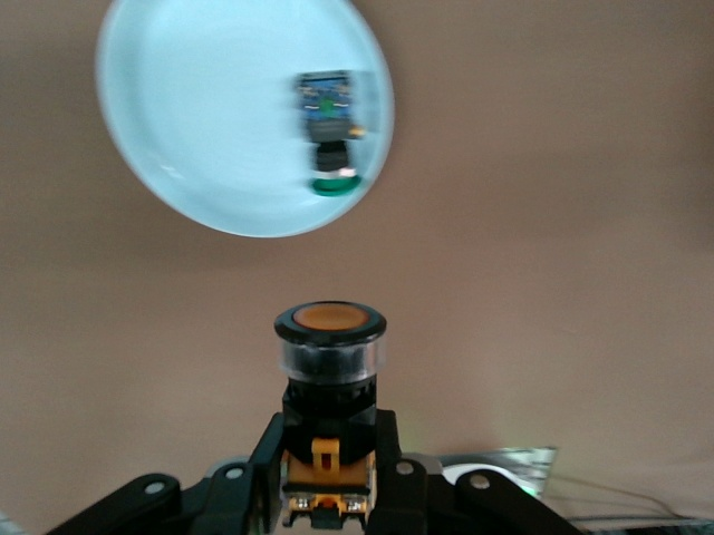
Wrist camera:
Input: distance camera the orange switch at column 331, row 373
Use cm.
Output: Roughly 12.6cm.
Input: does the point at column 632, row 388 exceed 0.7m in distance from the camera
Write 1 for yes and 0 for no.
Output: 0
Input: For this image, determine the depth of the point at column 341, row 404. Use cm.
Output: I'd estimate 13.0cm.
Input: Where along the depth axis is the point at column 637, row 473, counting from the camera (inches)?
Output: Approximately 23.4in.
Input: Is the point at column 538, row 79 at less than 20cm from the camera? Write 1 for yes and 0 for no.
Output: 0
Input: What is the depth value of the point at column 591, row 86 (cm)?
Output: 29.8cm, roughly.
